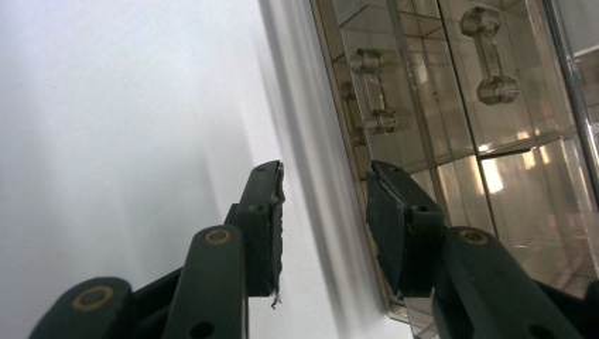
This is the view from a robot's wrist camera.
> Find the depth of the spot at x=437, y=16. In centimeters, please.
12.6
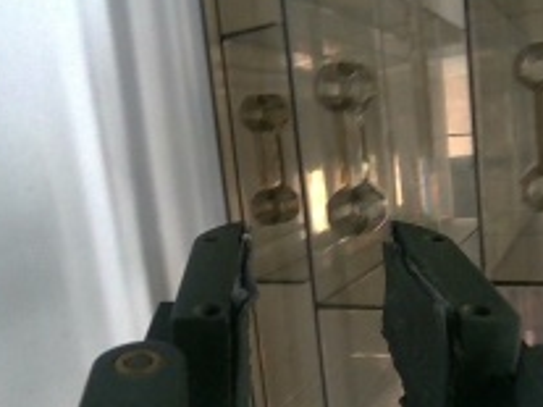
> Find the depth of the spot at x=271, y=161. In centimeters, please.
15.8
